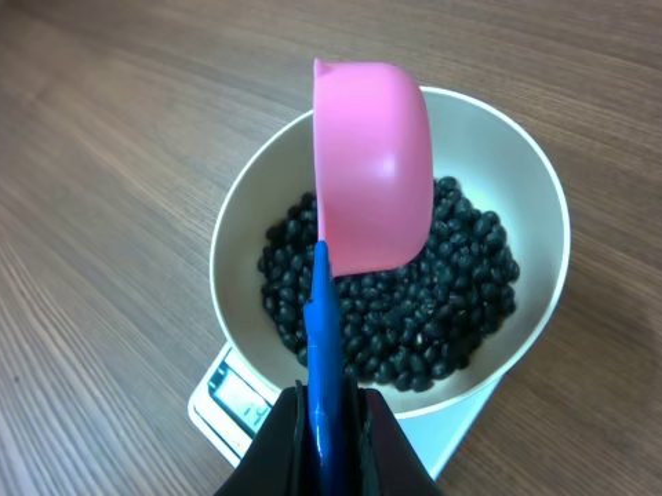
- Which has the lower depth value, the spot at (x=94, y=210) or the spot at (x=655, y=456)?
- the spot at (x=655, y=456)
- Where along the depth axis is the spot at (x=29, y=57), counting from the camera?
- ~0.580 m
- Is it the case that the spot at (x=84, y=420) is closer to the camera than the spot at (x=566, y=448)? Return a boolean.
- false
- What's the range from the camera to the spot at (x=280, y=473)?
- ~0.061 m
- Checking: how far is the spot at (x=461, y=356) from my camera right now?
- ~0.222 m
